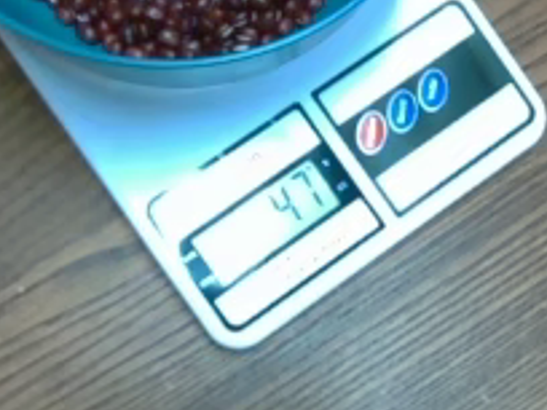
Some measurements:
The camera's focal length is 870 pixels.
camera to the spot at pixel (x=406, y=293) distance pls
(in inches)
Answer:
12.8 inches.
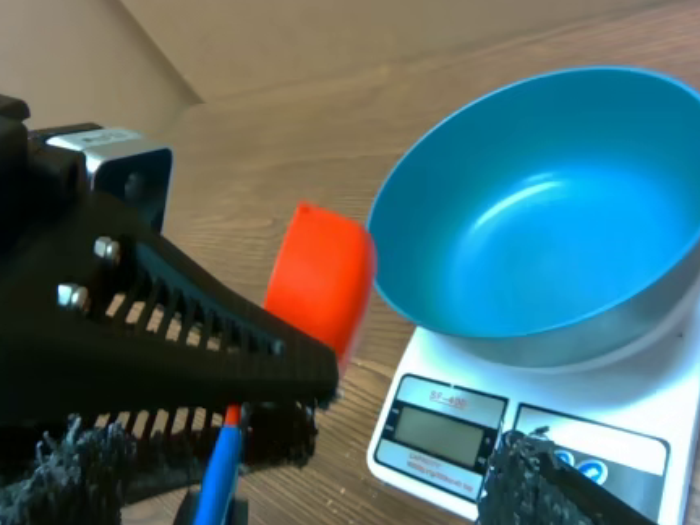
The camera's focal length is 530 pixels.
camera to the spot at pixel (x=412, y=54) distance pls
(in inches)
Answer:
24.2 inches.
